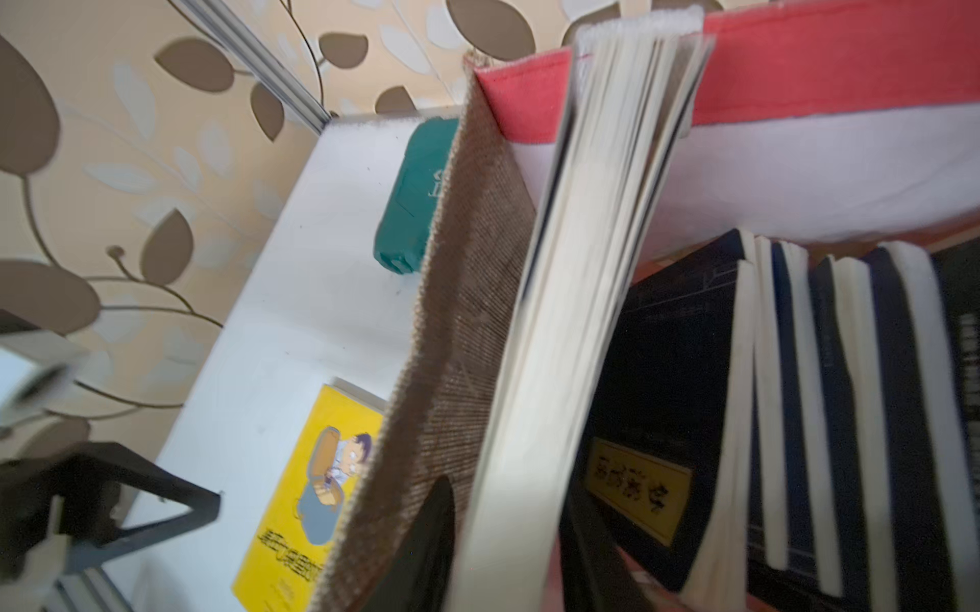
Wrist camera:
How big a vertical shift, in the gripper's own frame, aims the gripper at the upright book at (599, 212), in cm?

Up 6.8cm

remaining end effector advance to the upright book at (599, 212), in cm?

2.1cm

Based on this wrist cam shot, is the upright book at (599, 212) left of where the TCP is now?

No

